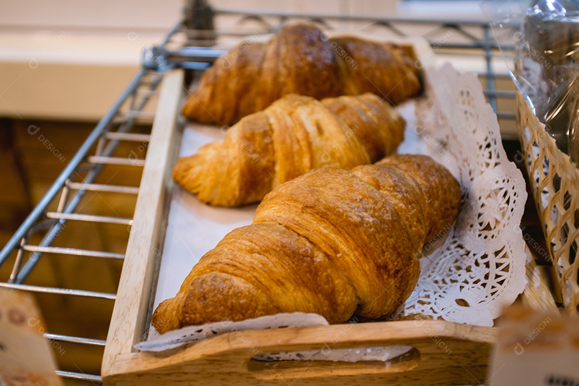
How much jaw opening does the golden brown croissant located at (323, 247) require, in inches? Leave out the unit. 2.7
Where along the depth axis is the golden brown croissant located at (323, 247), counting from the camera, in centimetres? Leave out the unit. 31.7
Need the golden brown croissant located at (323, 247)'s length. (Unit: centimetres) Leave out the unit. 16.0
